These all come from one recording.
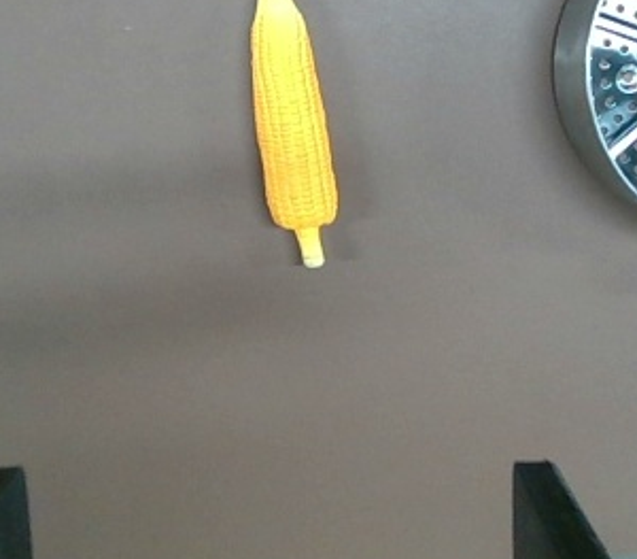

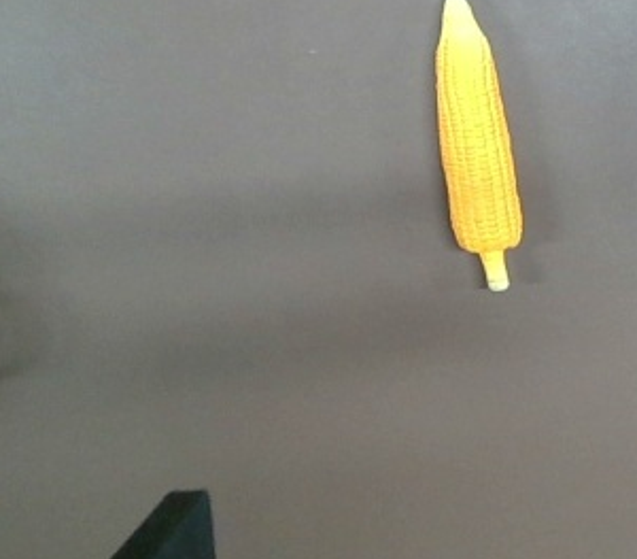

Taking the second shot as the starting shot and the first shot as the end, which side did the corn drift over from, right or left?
right
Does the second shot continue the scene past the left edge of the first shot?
yes
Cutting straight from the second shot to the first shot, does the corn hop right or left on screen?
left
